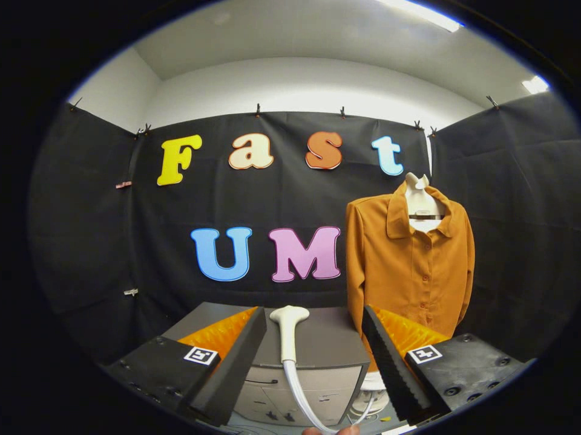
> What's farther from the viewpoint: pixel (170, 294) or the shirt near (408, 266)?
pixel (170, 294)
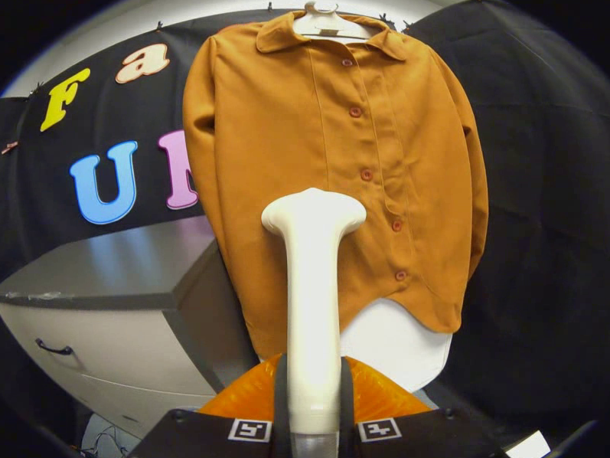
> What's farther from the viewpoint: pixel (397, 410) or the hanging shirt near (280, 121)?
the hanging shirt near (280, 121)
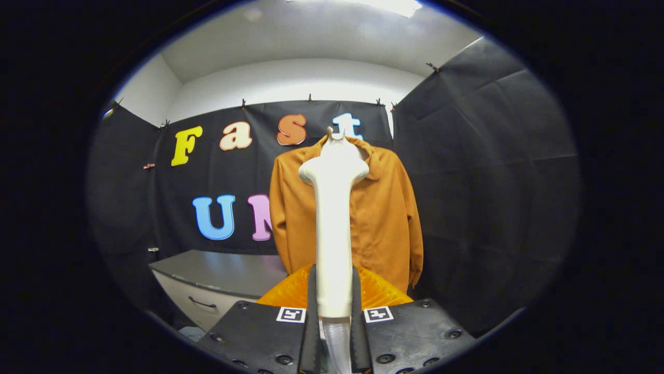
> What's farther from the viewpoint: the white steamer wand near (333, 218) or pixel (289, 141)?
pixel (289, 141)
